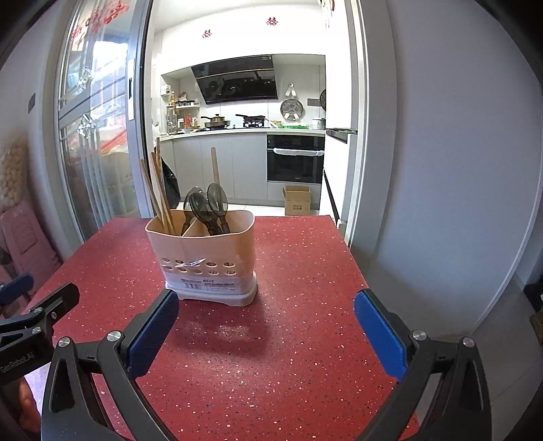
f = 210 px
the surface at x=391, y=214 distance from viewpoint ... 41 centimetres
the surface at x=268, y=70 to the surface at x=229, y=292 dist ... 215 centimetres
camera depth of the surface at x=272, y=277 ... 36 centimetres
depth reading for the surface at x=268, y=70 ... 162 centimetres
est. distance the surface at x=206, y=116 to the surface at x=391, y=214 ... 236 centimetres
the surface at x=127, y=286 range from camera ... 33 centimetres
